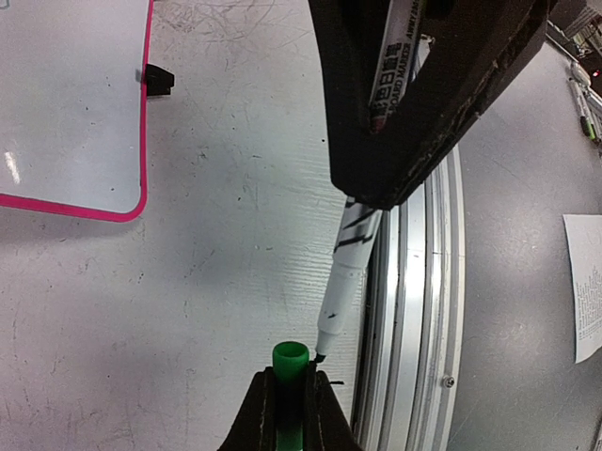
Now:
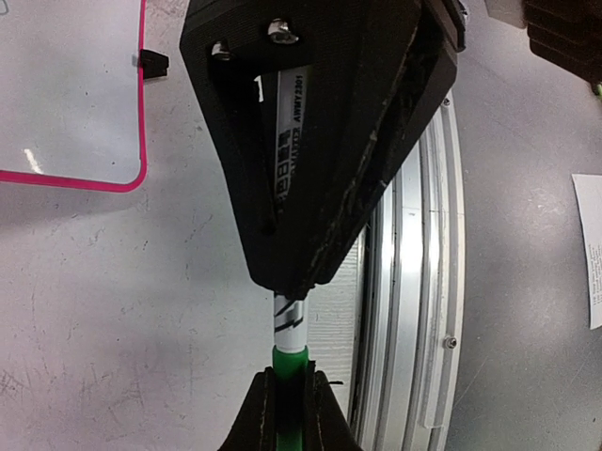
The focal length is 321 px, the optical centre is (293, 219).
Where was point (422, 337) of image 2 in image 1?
[421, 377]
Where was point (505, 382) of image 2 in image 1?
[497, 417]
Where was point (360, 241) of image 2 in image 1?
[364, 280]
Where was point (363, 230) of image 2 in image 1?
[367, 271]
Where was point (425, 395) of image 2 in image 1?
[422, 432]
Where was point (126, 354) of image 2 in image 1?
[117, 392]
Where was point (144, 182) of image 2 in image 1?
[143, 212]
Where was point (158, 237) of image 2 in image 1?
[155, 270]
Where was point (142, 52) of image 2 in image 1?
[147, 66]
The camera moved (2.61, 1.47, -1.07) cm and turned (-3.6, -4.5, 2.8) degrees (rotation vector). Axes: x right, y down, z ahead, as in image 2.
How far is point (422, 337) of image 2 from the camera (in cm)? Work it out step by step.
In image 1: (421, 377)
Lens distortion: too large to triangulate
Estimated depth ≈ 25.6 cm
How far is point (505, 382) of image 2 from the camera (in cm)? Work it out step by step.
In image 1: (497, 417)
Lens distortion: too large to triangulate
Estimated depth ≈ 25.6 cm
